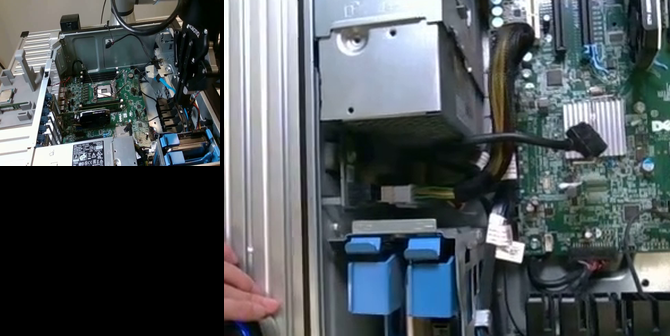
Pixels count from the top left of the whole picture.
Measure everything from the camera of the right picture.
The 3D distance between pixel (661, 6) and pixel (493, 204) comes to 0.161 m.
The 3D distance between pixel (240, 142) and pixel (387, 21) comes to 0.273 m.
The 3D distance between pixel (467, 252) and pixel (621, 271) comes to 0.164 m.
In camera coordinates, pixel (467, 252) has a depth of 0.241 m.
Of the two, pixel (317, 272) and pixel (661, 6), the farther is pixel (661, 6).
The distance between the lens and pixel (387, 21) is 0.222 m.
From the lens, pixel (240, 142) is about 0.431 m away.
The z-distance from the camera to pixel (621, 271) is 0.342 m.
